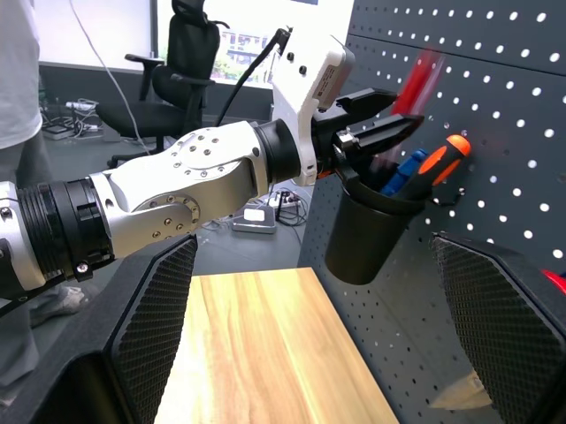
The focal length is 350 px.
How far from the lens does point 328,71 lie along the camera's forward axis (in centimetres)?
20.8

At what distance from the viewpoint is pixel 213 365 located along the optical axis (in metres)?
0.450

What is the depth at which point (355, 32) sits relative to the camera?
0.463 metres

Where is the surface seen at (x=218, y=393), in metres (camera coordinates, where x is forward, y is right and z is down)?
(0.417, -0.072, 0.219)

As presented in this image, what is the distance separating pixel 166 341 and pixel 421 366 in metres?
0.381

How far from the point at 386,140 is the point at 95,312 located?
256 millimetres

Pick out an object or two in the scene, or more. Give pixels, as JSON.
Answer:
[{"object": "white power strip", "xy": [287, 200]}, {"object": "bright window", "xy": [257, 45]}]

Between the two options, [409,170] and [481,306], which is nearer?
[481,306]

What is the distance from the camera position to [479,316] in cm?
8.1

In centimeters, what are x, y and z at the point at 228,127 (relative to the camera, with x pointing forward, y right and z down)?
(25.2, -3.6, -6.1)

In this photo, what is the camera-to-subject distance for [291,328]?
0.525 meters

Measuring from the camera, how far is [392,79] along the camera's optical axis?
39.4 centimetres

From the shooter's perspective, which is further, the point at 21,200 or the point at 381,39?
the point at 381,39

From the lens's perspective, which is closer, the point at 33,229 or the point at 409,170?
the point at 33,229

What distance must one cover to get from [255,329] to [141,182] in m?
0.350

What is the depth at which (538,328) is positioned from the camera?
0.063 meters

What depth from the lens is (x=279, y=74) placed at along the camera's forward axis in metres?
0.234

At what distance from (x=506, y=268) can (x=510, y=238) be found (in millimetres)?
235
